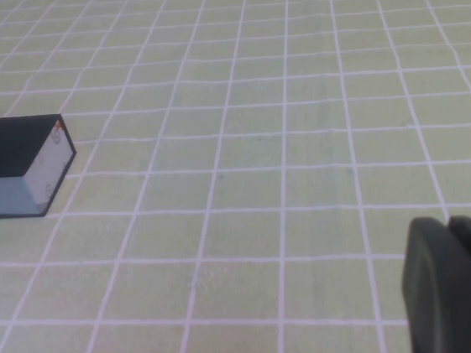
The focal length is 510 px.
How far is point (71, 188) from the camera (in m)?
0.381
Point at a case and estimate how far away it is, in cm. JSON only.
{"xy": [28, 165], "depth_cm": 34.6}
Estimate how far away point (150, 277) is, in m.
0.309
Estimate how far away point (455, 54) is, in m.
0.477
